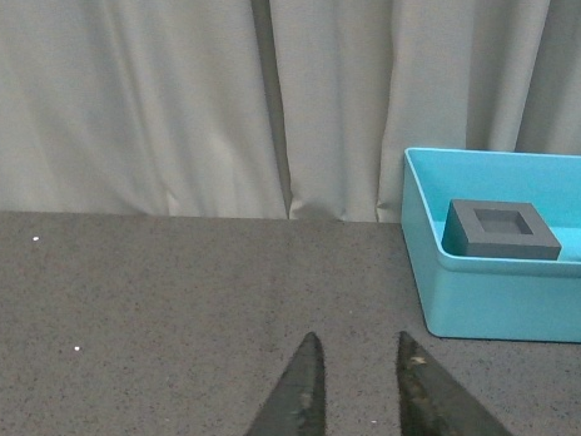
The camera is separated from the box at (x=555, y=303) by 44.2 centimetres.
Of the point at (x=135, y=115) and the point at (x=49, y=287), nearest the camera position is the point at (x=49, y=287).
From where the picture was taken, the point at (x=144, y=1) is about 55.6 centimetres away.
The point at (x=89, y=174) sits 64.8 centimetres from the camera.
Measured from the camera, the farther of the point at (x=492, y=8) and the point at (x=442, y=405) is the point at (x=492, y=8).
